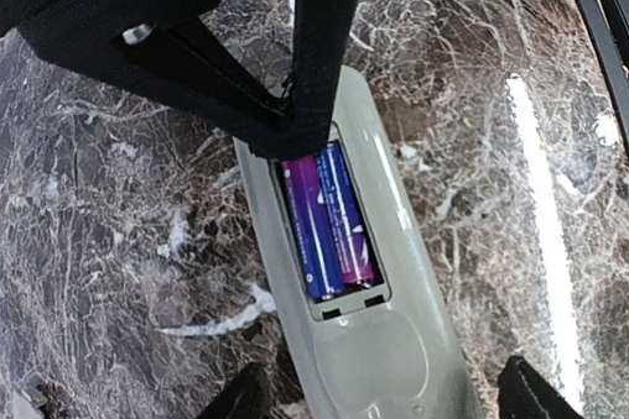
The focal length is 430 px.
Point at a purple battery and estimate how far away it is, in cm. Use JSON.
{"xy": [325, 282], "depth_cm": 11.5}
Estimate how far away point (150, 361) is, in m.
0.135
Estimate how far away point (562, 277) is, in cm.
12.8
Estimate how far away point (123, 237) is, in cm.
15.0
